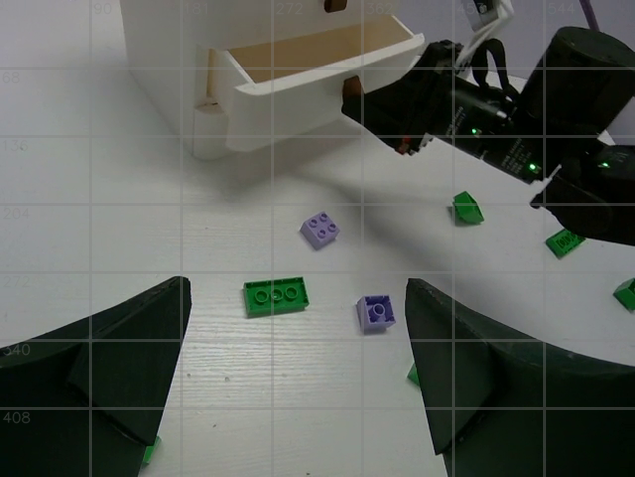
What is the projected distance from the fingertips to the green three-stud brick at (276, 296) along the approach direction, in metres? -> 0.132 m.
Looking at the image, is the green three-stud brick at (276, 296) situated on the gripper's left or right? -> Left.
